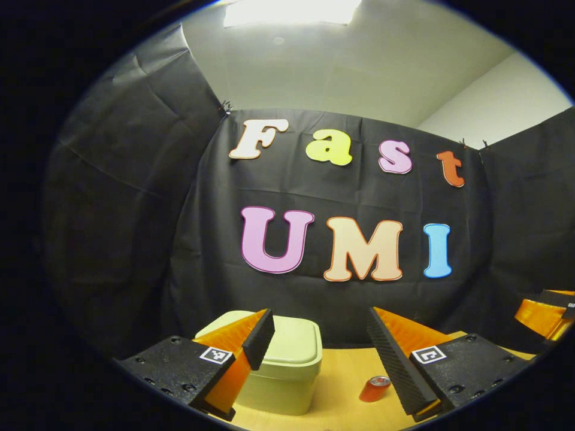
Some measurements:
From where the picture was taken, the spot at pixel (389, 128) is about 0.876m away.
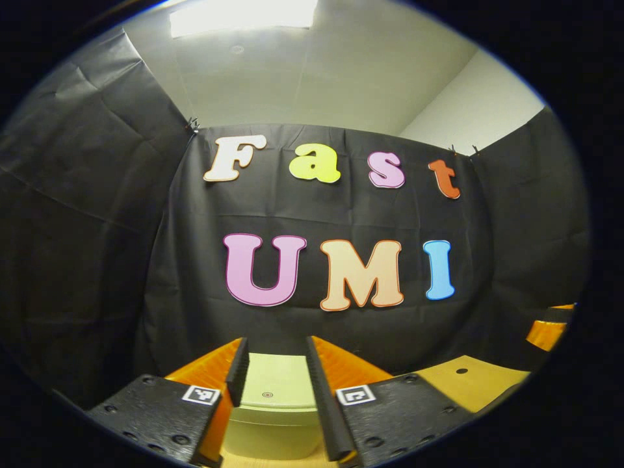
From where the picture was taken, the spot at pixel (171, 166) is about 0.731m away.
